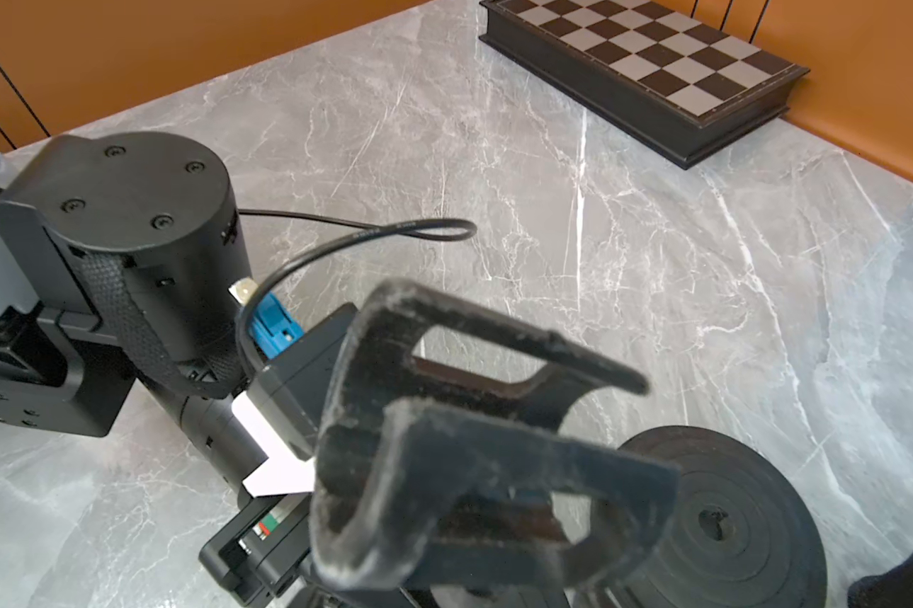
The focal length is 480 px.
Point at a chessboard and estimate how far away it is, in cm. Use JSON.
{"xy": [675, 78], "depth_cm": 44.6}
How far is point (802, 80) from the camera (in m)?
0.47
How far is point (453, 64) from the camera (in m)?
0.55
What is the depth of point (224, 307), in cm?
17.8
